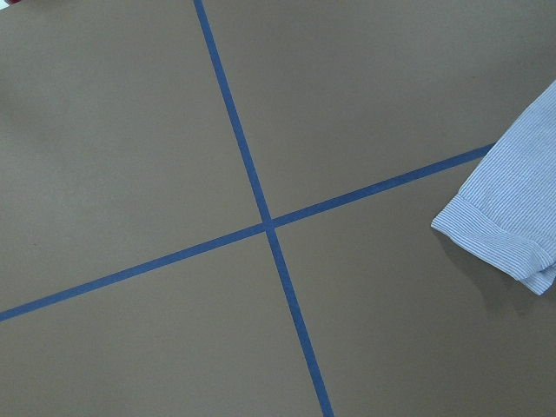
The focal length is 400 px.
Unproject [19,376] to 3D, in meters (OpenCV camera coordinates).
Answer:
(-0.283, 0.181, 0.438)

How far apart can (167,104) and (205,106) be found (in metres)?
0.047

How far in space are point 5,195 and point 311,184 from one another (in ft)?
1.193

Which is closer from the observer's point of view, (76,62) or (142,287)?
(142,287)

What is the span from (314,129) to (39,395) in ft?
1.355

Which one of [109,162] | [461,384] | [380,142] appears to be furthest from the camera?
[109,162]

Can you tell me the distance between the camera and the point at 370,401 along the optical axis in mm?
385

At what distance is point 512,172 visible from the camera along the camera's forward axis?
40.1 centimetres

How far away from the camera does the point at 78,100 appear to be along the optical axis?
0.489 m

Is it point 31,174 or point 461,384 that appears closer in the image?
point 461,384

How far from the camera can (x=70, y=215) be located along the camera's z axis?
463mm

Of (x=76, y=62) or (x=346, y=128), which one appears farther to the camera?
(x=76, y=62)

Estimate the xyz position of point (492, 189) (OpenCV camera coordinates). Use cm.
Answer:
(21.1, -2.1, 40.0)

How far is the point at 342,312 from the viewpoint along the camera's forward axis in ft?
1.322

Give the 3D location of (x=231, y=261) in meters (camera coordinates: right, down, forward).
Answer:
(-0.050, 0.053, 0.428)

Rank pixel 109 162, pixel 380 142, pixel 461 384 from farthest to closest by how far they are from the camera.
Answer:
pixel 109 162, pixel 380 142, pixel 461 384

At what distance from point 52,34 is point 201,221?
0.320 meters

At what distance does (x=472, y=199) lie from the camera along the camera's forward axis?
39.9cm

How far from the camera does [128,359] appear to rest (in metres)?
0.425

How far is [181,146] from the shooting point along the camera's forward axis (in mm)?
459

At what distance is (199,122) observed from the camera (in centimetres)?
46.1

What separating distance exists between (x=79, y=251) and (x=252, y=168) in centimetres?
21.6

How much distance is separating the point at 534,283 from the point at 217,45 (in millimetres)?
415
